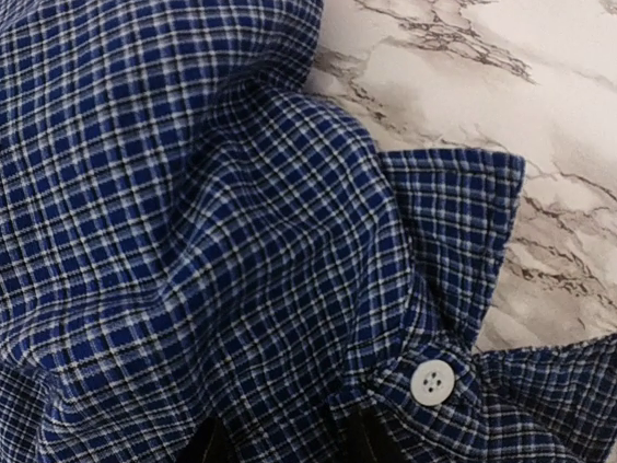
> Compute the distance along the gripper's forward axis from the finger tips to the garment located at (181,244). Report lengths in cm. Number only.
2.7
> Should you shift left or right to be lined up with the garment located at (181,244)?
left
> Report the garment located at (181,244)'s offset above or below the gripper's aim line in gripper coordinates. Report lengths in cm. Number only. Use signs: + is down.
-4.4
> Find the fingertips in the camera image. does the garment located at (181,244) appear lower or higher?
higher
